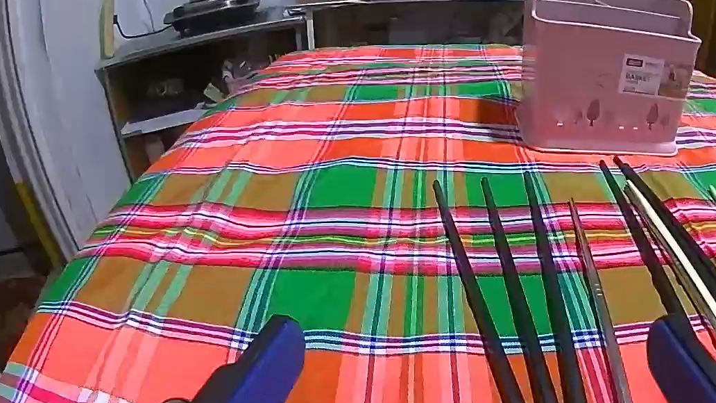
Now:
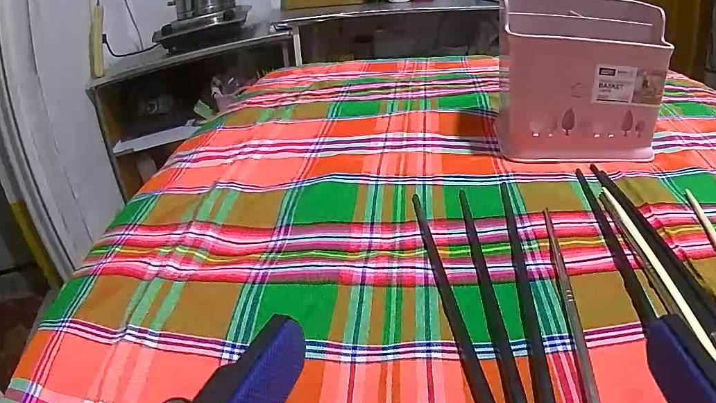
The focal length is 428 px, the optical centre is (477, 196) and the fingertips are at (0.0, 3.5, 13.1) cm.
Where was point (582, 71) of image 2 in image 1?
[609, 61]
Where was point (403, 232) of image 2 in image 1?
[424, 219]
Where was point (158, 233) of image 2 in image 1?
[165, 214]
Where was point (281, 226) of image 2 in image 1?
[295, 209]
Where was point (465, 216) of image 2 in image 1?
[488, 204]
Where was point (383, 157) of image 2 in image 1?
[402, 141]
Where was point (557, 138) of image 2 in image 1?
[581, 128]
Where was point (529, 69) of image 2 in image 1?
[555, 57]
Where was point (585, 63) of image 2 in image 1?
[612, 53]
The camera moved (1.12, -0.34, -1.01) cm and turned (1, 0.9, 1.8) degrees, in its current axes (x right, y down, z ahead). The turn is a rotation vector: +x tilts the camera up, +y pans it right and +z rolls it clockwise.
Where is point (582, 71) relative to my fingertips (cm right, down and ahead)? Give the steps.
In image 1: (609, 61)
Lens distortion: too large to triangulate
Depth by eye: about 33.0 cm
Right of the camera: about 8.5 cm
Down from the camera: about -10.1 cm
From the fingertips = (right, down, depth) - fingertips = (8.5, -10.1, 33.0) - (0.0, 3.5, 13.1) = (8.5, -13.6, 19.9) cm
Is that point where the fingertips would close? no
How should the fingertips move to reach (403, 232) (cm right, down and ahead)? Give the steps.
In image 1: (424, 219)
Lens distortion: small
With the camera's turn undone = (424, 219) rotated by (-1, -0.9, -1.8) degrees = (418, 228)
Parallax in x = 418 - 403 = 15 px
Pixels from centre = 418 - 477 = -59 px
Depth = (focal length * move right - pixels from centre * move ahead) / parallax = (428 * 1.12 - (-59) * (-1.01)) / 15 = (479.36 - 59.59) / 15 = 419.77 / 15 = 28.0 cm
Right of the camera = (x - centre x) * depth / focal length = (403 - 477) * 28.0 / 428 = -4.8 cm
Down from the camera = (y - centre y) * depth / focal length = (232 - 196) * 28.0 / 428 = 2.4 cm
From the fingertips = (right, down, depth) - fingertips = (-4.8, 2.4, 28.0) - (0.0, 3.5, 13.1) = (-4.8, -1.1, 14.9) cm
Is that point where the fingertips would close? no
